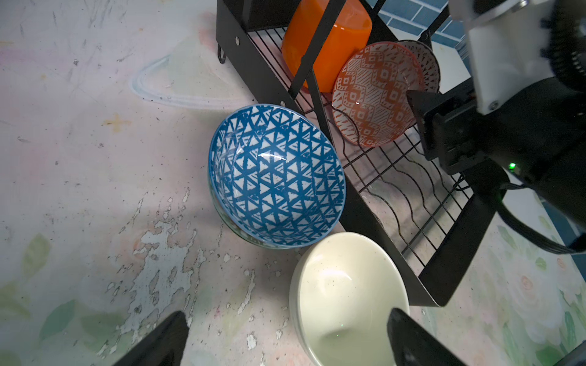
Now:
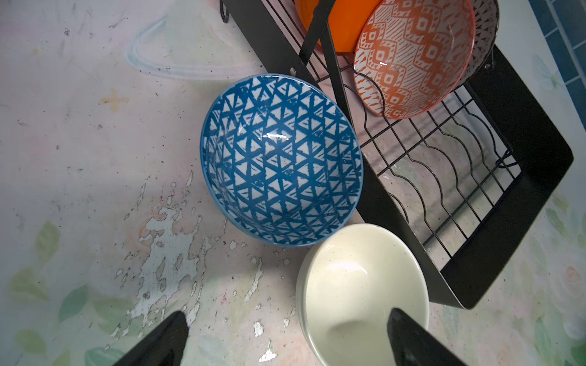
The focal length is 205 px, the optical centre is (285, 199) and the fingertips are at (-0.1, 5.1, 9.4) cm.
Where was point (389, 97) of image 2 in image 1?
[362, 129]
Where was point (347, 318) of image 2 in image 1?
[337, 327]
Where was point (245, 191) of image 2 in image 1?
[242, 203]
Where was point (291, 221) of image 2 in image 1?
[284, 230]
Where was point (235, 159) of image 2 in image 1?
[233, 175]
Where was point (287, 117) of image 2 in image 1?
[279, 140]
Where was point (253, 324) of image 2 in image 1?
[246, 337]
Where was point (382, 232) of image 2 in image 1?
[364, 240]
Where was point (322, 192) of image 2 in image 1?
[310, 205]
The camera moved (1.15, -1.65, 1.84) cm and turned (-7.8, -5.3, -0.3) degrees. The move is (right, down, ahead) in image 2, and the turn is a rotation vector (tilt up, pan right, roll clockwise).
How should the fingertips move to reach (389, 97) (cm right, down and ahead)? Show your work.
Same point in image 1: (362, 129)
Lens distortion: small
Corrected for the turn = (362, 129) rotated by (7.8, 5.3, 0.3) degrees = (390, 93)
Parallax in y = 93 - 97 = -4 px, too small to triangulate
Estimated depth: about 25.2 cm
Right of the camera: about 12.8 cm
Down from the camera: about -11.8 cm
From the fingertips = (right, down, depth) - fingertips = (12.8, -11.8, 25.2) - (-0.1, 5.1, 9.4) = (12.9, -16.9, 15.8) cm
Between the fingers? no
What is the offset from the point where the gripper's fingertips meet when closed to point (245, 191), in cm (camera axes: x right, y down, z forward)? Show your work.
Same point in image 1: (242, 203)
Lens distortion: small
Corrected for the turn = (242, 203) rotated by (7.8, 5.3, 0.3) degrees = (261, 175)
Parallax in x = 261 - 245 = 16 px
Pixels from centre = 261 - 285 = -24 px
Depth = (focal length * move right - pixels from centre * move ahead) / parallax = (205 * 1.15 - (-24) * 1.84) / 16 = (235.75 - (-44.16)) / 16 = 279.91 / 16 = 17.5 cm
Right of the camera = (x - centre x) * depth / focal length = (245 - 285) * 17.5 / 205 = -3.4 cm
Down from the camera = (y - centre y) * depth / focal length = (191 - 199) * 17.5 / 205 = -0.7 cm
From the fingertips = (right, down, depth) - fingertips = (-3.4, -0.7, 17.5) - (-0.1, 5.1, 9.4) = (-3.3, -5.8, 8.1) cm
Between the fingers? no
